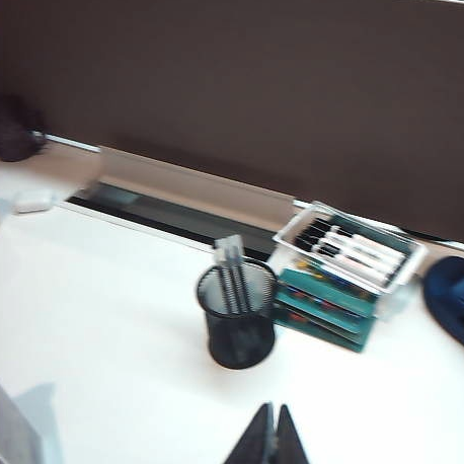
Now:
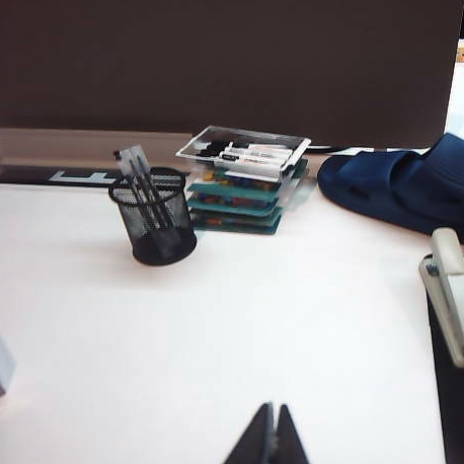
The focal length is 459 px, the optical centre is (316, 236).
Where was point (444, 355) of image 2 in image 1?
out of view
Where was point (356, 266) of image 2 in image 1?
[452, 431]
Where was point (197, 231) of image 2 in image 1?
[277, 326]
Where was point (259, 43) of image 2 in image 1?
[390, 122]
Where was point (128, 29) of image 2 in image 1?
[249, 81]
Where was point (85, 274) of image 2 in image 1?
[156, 358]
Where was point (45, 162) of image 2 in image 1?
[141, 189]
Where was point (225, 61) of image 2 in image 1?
[346, 132]
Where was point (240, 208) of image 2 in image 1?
[330, 313]
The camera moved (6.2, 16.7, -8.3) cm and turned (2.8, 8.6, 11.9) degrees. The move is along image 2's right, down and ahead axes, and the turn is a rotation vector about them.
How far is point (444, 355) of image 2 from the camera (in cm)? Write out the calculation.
In image 1: out of view, so can't triangulate
Depth by eye ≈ 47.0 cm
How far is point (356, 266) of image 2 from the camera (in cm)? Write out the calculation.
In image 1: (452, 431)
Lens distortion: small
With the camera's turn undone = (452, 431) rotated by (-2.8, -8.6, -11.9) degrees = (421, 425)
Shift in y = 425 − 266 = 159 px
Pixels from centre = 425 − 236 = 189 px
Depth = (focal length × move down − pixels from centre × move ahead) / shift = (459 × 16.7 − 189 × (-8.3)) / 159 = (7665.3 − (-1568.7)) / 159 = 9234 / 159 = 58.1 cm
